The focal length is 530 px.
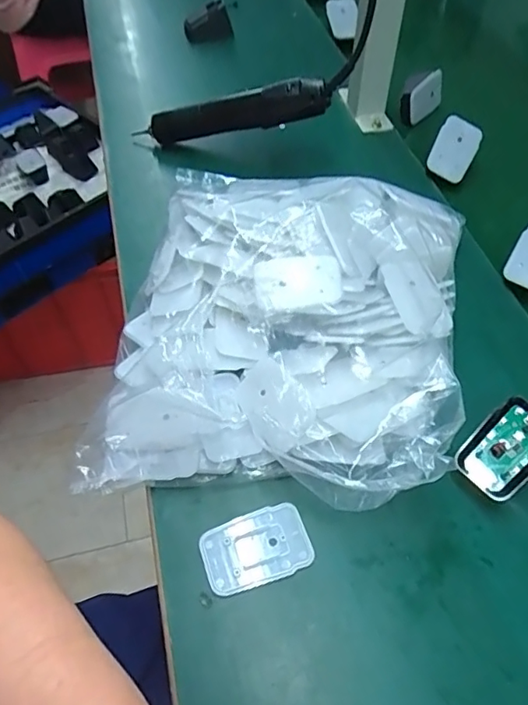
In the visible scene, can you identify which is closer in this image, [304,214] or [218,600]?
[218,600]

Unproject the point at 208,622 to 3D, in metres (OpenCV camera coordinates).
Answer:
(-0.034, 0.166, 0.324)

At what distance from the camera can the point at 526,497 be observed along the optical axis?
1.229ft

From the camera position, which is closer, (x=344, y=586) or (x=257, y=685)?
(x=257, y=685)

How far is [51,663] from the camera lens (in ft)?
0.74

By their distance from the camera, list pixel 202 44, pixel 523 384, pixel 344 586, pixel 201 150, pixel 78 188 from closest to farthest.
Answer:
pixel 344 586 → pixel 523 384 → pixel 201 150 → pixel 202 44 → pixel 78 188

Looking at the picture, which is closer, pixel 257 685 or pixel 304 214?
pixel 257 685

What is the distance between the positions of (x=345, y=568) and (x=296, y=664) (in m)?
0.06

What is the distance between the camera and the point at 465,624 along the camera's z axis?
325mm

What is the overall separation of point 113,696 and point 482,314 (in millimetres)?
388

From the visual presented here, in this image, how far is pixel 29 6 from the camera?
1.40 meters

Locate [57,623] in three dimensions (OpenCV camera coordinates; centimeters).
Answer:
(-9.5, 12.4, 24.1)

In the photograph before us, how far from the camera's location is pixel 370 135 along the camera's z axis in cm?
63.0

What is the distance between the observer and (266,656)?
1.027 feet

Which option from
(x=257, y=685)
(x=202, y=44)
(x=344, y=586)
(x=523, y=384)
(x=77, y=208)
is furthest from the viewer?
(x=77, y=208)

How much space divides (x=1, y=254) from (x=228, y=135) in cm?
46.2

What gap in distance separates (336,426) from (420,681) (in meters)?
0.16

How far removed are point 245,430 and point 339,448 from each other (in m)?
0.07

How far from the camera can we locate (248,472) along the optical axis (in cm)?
37.6

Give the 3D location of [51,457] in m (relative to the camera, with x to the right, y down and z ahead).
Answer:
(-0.461, 0.228, 1.145)

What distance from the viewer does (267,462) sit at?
38.1 cm

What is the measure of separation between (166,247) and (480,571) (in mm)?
347

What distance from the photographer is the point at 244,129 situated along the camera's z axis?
591mm
